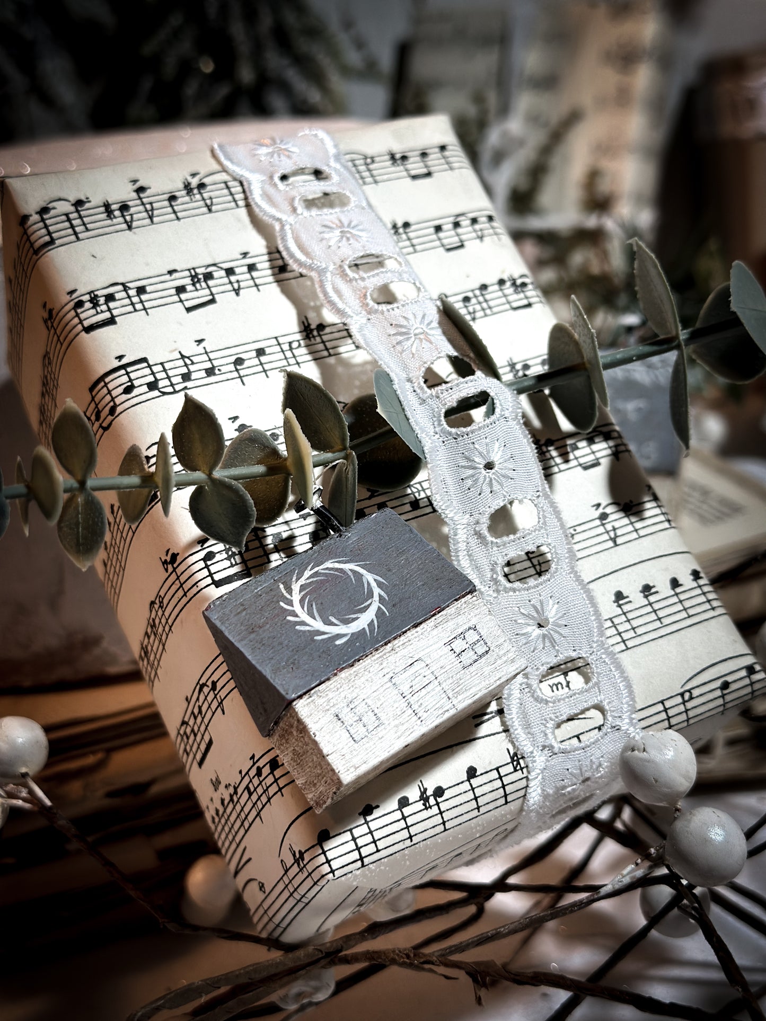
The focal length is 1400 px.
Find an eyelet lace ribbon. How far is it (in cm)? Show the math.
Position in the image: (459, 471)
Opposite edges: (296, 139), (613, 787)
Apparent size = sqrt((613 - 296)**2 + (787 - 139)**2) = 721 px
Real size ~ 14.0 cm
Depth = focal length * real size / apparent size = 1400 * 14.0 / 721 = 27.2 cm
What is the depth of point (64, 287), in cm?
28.3
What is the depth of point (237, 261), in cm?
29.3
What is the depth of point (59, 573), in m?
0.33
